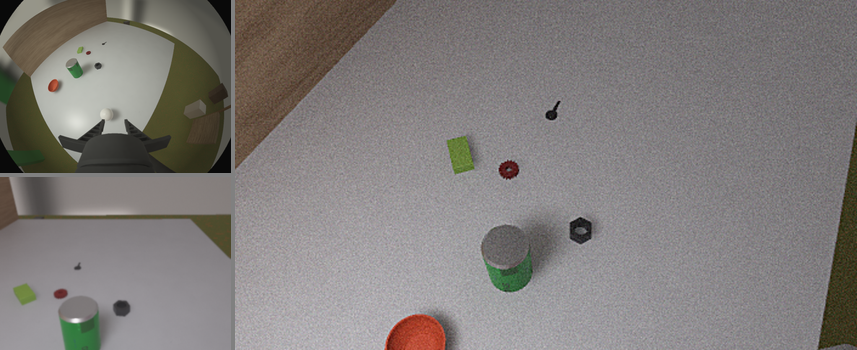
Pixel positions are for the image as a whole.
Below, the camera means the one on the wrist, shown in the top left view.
### how much do we translate the arm in the plane perpendicular to the gripper's axis to target the can
(in centimeters)
Needs 21.5 centimeters left and 13.5 centimeters up to point at the can.

### What three-part shift, in the hand's frame, reaches the nut in centimeters?
10.9 centimeters left, 16.5 centimeters up and 37.1 centimeters forward, relative to the hand.

### For alignment with the ball, is a rightward move of the end effector required?
no

### How far forward along the gripper's axis does the ball sit relative to the gripper's fingertips in centimeters?
16.0 centimeters forward.

### How far does the hand need to go straight ahead to be even with the can in centimeters?
Estimated 26.0 centimeters.

